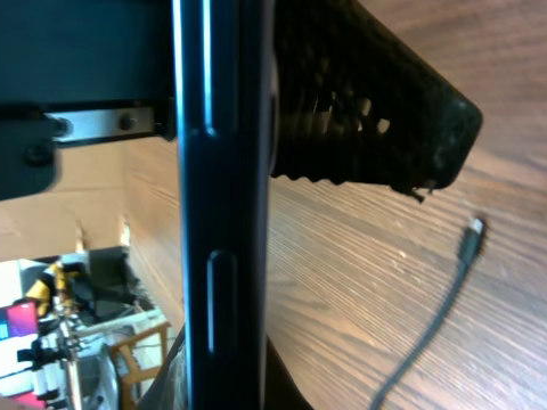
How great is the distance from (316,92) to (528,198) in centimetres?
18.2

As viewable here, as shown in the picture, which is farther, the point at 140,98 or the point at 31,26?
the point at 140,98

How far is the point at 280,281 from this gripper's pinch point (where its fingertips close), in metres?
0.301

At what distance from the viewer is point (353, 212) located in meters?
0.306

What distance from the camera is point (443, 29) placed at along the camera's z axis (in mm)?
237

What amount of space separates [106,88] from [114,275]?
163.66 inches

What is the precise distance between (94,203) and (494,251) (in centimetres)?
93.0

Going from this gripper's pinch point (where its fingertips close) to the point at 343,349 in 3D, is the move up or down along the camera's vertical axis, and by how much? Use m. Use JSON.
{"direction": "down", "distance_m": 0.092}

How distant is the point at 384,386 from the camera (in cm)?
30.1

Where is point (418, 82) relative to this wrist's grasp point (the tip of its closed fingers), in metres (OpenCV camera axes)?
(0.035, -0.056, -0.027)

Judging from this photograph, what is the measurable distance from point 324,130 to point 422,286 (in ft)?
0.709

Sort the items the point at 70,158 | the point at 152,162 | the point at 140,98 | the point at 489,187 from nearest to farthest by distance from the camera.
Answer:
1. the point at 140,98
2. the point at 489,187
3. the point at 152,162
4. the point at 70,158

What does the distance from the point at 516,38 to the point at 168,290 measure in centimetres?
68.3

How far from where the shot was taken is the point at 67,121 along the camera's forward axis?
0.095m

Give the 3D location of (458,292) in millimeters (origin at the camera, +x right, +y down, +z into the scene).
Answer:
(117, 55, 248)

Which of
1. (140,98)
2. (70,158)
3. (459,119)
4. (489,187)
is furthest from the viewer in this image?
(70,158)

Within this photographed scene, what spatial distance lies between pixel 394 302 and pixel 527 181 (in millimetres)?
121

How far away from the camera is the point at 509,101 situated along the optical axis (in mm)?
214

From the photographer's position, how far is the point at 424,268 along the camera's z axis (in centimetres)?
26.4

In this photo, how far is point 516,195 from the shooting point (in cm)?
21.7

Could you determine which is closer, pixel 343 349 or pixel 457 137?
pixel 457 137

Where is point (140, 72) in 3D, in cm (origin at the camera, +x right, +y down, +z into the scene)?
(-3.9, -3.9, 10.6)

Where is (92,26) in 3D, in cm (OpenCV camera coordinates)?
(-4.7, -4.6, 9.1)

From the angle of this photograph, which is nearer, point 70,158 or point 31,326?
point 70,158

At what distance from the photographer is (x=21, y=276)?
3.861 m

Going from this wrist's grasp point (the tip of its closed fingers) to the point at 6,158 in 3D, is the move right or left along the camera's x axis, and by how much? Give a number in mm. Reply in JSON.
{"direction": "left", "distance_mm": 54}

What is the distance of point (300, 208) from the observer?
0.357 meters
